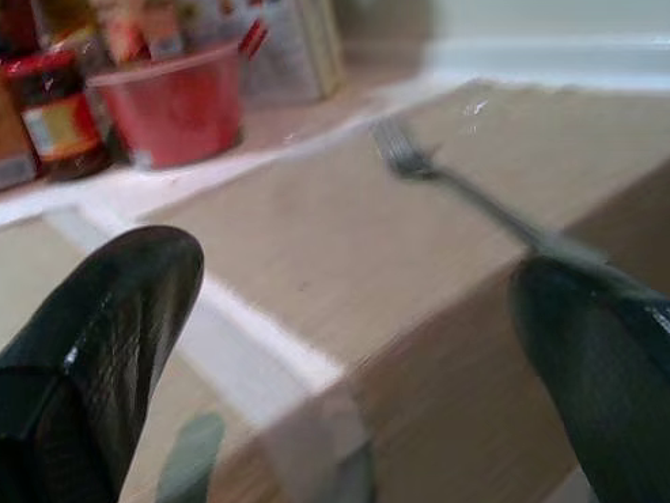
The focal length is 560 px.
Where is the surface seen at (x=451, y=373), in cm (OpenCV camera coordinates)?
(5.1, 5.3, 25.2)

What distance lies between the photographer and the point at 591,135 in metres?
0.37

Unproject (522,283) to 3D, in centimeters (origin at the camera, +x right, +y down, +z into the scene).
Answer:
(3.3, 0.6, 10.0)

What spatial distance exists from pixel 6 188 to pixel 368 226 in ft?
1.31

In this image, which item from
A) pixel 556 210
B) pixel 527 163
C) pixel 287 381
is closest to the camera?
pixel 287 381

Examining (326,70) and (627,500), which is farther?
(326,70)

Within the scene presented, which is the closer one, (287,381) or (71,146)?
(287,381)

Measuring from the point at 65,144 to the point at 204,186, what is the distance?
167 millimetres

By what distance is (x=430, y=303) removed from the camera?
0.24 m

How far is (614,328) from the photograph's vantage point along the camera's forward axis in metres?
0.07

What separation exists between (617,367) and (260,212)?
29.5 centimetres

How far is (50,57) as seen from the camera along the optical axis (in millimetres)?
476

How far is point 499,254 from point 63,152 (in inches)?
16.06

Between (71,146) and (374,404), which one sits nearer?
(374,404)

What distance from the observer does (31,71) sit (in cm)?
46.0

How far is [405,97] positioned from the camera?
1.810 ft

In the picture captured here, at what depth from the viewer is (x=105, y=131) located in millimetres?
514

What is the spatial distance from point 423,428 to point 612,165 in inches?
7.47

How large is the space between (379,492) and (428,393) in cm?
5.0

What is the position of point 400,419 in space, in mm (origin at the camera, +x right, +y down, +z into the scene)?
(27, 70, 238)

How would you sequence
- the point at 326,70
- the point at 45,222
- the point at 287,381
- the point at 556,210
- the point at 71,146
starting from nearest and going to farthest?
the point at 287,381 < the point at 556,210 < the point at 45,222 < the point at 71,146 < the point at 326,70

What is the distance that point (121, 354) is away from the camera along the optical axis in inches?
2.91

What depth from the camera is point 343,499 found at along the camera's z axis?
0.24 metres
